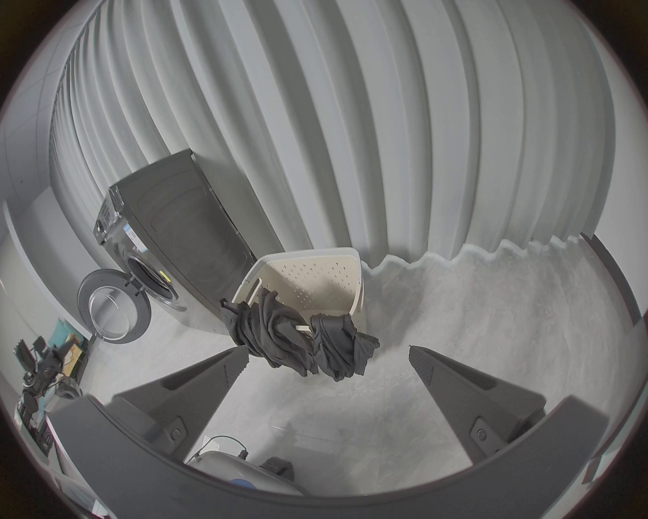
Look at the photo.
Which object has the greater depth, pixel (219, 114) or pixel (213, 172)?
pixel (213, 172)
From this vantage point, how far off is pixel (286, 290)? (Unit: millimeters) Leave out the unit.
724
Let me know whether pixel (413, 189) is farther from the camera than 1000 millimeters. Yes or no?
No.
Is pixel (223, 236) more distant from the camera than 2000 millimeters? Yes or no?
No.
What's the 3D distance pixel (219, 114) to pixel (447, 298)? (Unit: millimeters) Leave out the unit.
1162
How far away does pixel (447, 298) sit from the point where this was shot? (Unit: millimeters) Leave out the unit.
650
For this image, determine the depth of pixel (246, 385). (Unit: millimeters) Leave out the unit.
616
